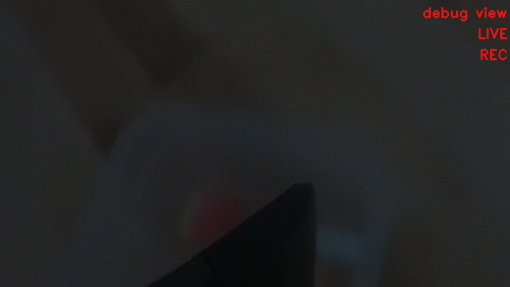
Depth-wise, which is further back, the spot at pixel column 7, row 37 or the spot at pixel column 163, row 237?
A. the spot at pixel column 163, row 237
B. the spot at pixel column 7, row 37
B
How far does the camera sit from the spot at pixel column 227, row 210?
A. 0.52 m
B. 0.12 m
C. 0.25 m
C
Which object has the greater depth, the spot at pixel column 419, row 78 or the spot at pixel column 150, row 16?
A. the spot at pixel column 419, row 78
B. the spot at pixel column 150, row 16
B
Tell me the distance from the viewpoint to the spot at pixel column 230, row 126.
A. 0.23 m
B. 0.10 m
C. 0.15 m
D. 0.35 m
A
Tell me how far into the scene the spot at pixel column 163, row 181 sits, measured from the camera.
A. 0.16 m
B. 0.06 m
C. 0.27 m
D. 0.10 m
C
